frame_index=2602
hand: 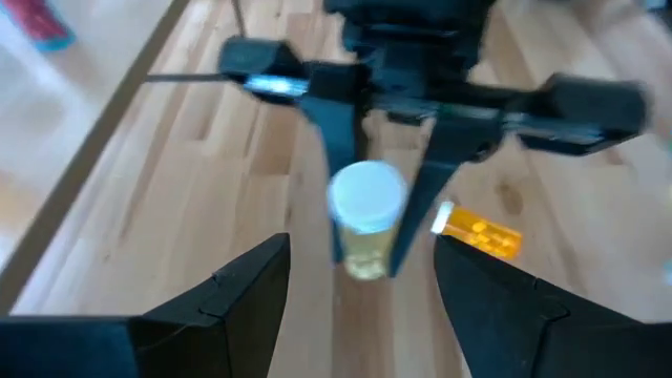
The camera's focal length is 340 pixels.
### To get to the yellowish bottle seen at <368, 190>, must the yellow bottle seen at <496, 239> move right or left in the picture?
Left

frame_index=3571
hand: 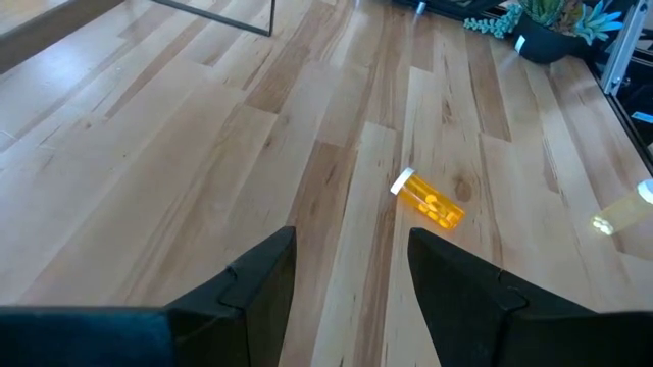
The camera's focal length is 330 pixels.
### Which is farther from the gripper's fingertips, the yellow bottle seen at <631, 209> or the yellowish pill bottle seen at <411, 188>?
The yellow bottle

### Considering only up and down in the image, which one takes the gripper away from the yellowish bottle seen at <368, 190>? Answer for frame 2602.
Down

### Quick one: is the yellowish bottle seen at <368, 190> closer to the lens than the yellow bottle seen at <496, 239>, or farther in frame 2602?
Closer

